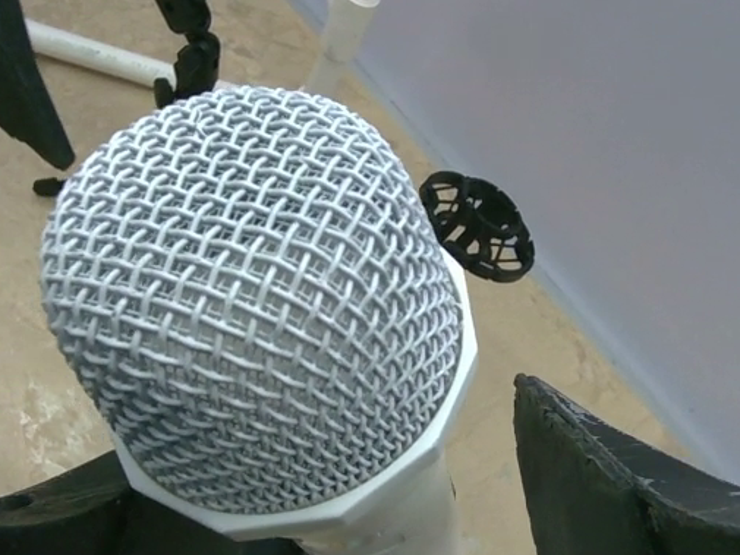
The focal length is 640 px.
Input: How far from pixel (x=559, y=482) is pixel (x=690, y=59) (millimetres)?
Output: 482 mm.
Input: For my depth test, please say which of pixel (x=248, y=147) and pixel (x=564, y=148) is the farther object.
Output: Pixel (x=564, y=148).
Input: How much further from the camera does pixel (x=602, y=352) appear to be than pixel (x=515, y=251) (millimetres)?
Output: 188 mm.
